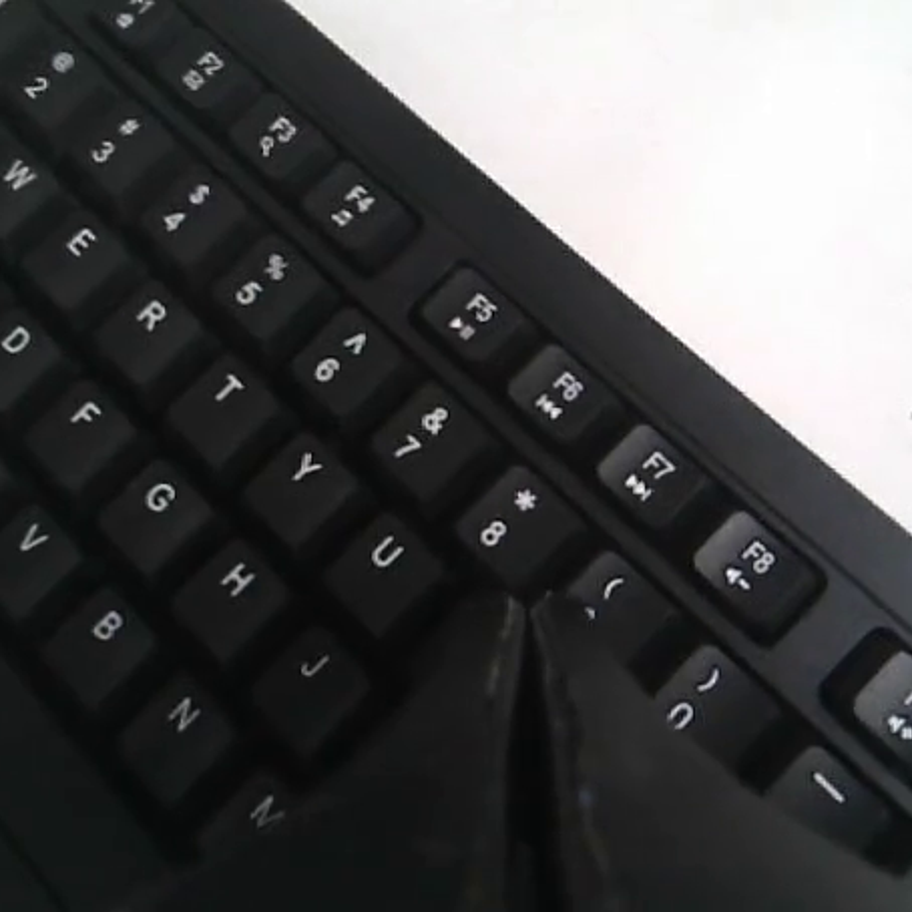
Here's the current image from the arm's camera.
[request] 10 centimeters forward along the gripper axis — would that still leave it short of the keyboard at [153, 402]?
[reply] Nope.
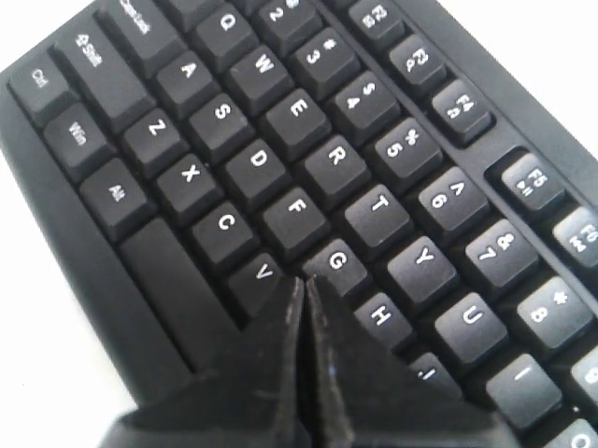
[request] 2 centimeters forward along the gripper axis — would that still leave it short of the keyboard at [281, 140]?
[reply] Yep.
